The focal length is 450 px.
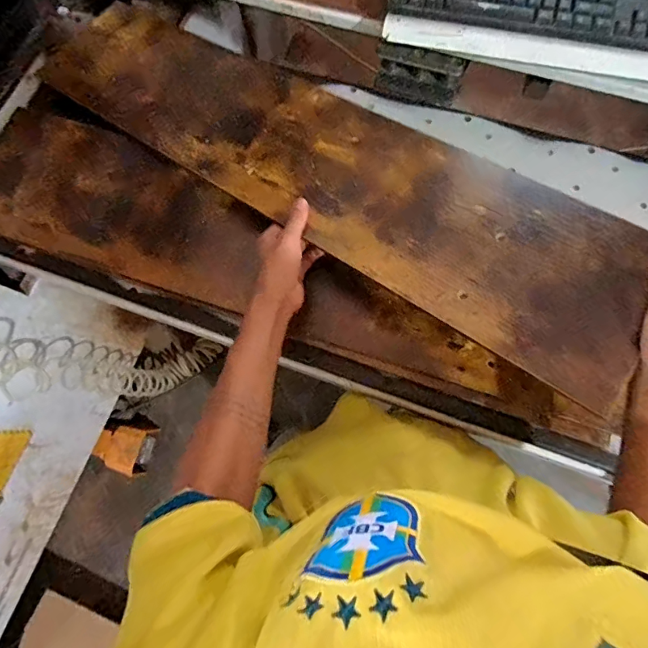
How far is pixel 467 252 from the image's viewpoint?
514 mm

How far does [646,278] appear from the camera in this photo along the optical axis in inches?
18.37

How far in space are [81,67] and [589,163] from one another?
0.865 m

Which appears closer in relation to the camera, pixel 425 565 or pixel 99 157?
pixel 425 565

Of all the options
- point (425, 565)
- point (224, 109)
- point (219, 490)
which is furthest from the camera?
point (224, 109)

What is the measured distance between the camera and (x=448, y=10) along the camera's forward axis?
542 mm

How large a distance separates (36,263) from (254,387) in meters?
0.485

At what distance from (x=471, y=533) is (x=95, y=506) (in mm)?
1697

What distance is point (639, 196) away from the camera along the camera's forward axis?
2.126ft

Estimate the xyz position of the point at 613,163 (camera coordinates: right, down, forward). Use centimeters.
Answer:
(45.0, -25.2, 66.0)

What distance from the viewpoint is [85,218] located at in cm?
66.9

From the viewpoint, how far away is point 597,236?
0.491 m

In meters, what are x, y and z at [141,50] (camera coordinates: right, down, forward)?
(-0.316, -0.475, 0.726)

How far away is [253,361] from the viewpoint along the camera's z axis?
1.592 ft

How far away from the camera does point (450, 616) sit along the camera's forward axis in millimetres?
196

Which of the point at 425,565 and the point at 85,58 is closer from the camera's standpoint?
the point at 425,565

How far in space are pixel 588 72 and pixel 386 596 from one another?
0.646 meters

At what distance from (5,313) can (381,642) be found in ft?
3.399

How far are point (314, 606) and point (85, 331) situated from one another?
115.5cm

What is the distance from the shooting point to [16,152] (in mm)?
683

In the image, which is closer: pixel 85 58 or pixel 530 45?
pixel 530 45

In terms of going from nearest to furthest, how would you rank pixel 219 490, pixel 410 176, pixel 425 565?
pixel 425 565 < pixel 219 490 < pixel 410 176

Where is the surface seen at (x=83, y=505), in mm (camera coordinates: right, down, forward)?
(-796, 587, 1587)
